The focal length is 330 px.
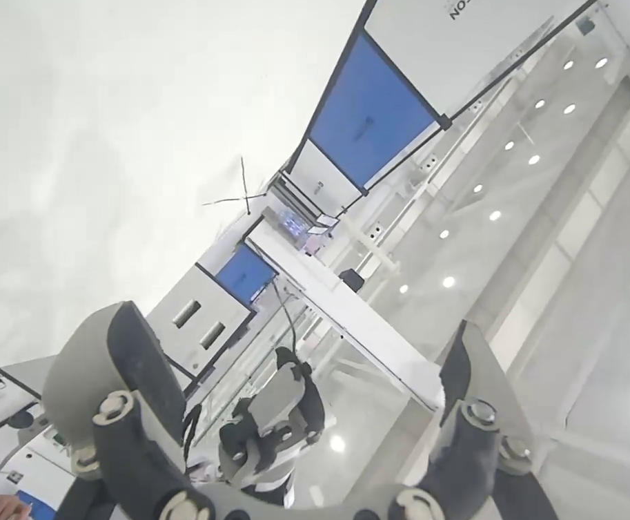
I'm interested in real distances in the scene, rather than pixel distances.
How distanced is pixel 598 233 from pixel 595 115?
195.5 centimetres

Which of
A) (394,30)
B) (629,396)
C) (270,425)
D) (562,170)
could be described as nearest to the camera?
(270,425)

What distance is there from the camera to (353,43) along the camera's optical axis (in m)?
2.453

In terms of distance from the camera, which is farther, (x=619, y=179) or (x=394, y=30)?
(x=619, y=179)

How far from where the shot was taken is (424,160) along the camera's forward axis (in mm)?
5910

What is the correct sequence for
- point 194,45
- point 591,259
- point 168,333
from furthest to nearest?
point 591,259 > point 168,333 > point 194,45

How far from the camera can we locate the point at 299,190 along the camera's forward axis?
4004mm

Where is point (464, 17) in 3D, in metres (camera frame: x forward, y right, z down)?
(1.955, 0.828, -1.334)

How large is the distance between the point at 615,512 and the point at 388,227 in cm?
465.9

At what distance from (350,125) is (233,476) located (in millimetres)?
3051

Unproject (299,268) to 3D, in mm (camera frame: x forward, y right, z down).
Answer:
(4370, -224, 133)

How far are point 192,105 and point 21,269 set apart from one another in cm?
17.2

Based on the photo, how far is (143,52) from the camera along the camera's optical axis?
17.8 cm

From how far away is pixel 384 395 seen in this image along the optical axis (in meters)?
4.633

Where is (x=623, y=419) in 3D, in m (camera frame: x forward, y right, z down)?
(2.954, 3.089, 1.582)

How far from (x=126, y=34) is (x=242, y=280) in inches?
172.89

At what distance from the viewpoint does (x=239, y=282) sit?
441.4 centimetres

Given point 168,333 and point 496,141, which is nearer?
point 168,333

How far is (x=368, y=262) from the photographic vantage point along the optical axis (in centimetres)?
595.5

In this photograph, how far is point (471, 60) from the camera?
206.7 centimetres

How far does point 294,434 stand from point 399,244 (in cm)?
602.8

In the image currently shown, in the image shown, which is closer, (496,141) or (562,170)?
(562,170)

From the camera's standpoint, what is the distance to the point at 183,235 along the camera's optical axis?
50.1cm
